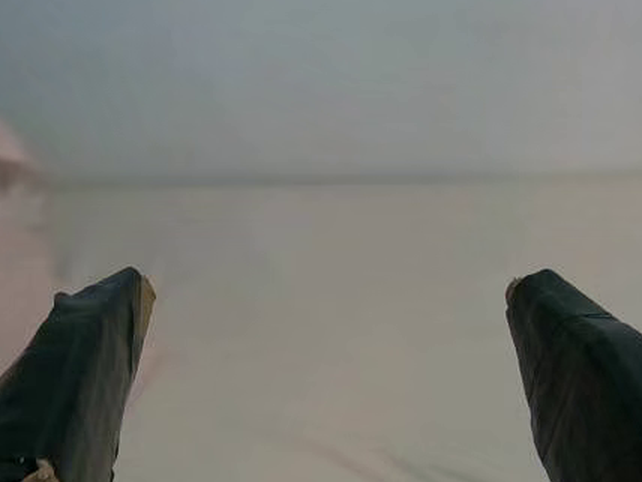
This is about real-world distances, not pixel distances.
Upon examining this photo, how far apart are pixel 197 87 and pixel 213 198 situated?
6.32 inches

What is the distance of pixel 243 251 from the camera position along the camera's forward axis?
0.798 metres

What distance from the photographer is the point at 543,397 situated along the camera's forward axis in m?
0.096

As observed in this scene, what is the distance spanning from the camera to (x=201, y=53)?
82.7cm

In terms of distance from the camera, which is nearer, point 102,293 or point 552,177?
point 102,293

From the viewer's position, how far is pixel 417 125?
0.876 m

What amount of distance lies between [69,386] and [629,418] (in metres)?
0.063

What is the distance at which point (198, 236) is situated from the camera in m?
0.823

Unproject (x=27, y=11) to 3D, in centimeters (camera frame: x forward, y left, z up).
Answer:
(79.9, 39.9, 31.3)

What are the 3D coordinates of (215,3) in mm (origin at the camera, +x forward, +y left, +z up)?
(795, 139, 312)

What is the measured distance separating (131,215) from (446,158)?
457 mm

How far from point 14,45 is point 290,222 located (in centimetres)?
46.2

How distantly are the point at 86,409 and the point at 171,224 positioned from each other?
0.793 meters

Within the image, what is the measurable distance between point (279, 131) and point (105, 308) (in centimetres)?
82.2

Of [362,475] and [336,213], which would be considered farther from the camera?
[336,213]

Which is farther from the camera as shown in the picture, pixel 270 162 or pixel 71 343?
pixel 270 162

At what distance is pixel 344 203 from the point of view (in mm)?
872

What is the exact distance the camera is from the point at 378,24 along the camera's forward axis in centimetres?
80.6

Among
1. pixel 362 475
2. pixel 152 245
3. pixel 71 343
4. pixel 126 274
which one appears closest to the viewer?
pixel 71 343

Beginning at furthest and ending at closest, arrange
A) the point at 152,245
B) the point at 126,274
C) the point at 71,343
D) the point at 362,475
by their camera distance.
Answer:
1. the point at 152,245
2. the point at 362,475
3. the point at 126,274
4. the point at 71,343

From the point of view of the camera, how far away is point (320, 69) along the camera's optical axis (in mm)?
837

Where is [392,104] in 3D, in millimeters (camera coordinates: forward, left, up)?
(861, -97, 188)

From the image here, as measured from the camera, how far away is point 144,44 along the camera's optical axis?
0.822 metres
